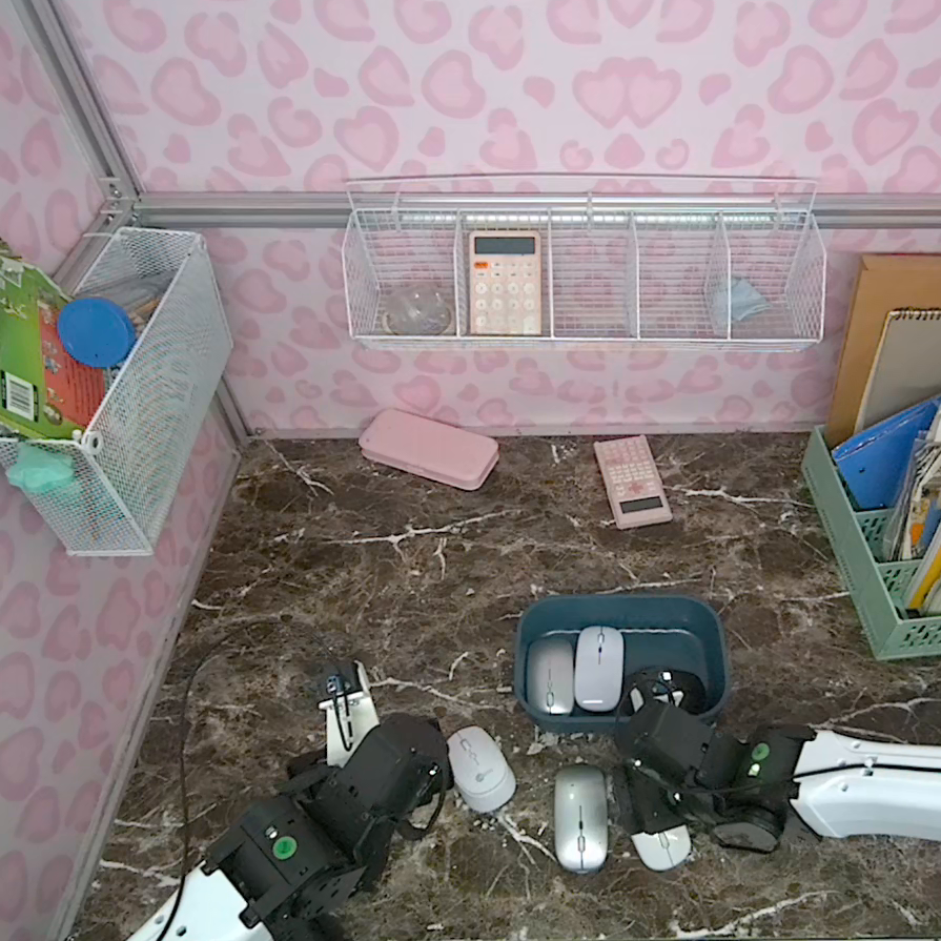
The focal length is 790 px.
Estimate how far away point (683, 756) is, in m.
0.64
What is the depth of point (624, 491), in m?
1.13
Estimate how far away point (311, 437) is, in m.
1.24
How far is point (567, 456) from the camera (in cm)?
120.0
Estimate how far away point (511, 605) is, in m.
1.04
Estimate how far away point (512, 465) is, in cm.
119.4
